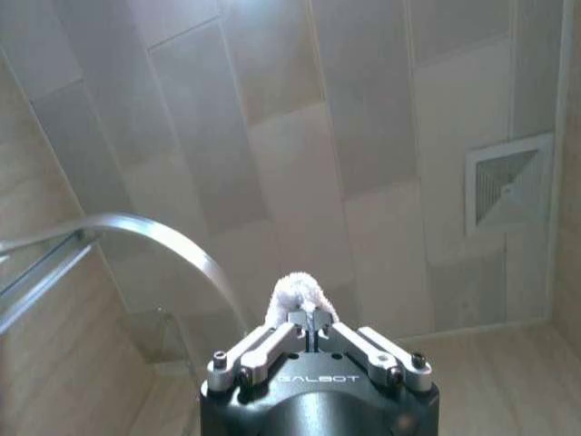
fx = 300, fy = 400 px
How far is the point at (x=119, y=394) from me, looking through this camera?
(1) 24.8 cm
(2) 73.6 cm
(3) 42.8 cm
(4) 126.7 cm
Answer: (4) 126.7 cm
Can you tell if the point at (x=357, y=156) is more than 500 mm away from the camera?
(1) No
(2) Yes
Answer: (2) Yes
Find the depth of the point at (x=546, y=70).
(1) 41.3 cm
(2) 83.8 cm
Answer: (2) 83.8 cm
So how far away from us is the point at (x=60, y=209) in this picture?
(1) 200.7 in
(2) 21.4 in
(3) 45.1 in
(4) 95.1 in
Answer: (3) 45.1 in
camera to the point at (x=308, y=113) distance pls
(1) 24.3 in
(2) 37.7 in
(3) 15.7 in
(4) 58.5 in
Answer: (2) 37.7 in
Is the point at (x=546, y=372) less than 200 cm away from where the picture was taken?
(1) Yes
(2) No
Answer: (1) Yes
